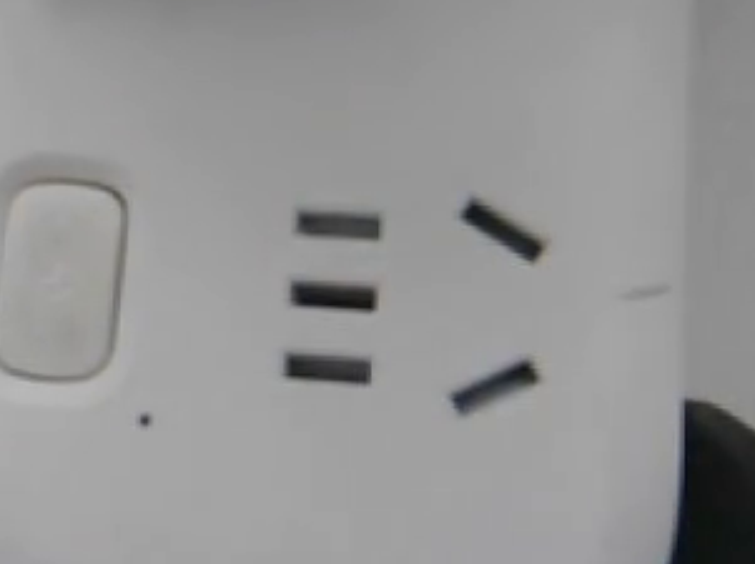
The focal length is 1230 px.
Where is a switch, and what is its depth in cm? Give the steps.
Pixel: (61, 259)
Endpoints: (50, 380), (69, 183)
Size in the image = sqrt((69 - 50)**2 + (380 - 183)**2) = 198 px
Physical size ~ 1.8 cm
Distance from the camera = focal length * physical size / size in the image = 1230 * 1.8 / 198 = 11.2 cm
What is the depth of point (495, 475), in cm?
10.1
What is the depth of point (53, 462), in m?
0.10
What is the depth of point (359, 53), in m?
0.11
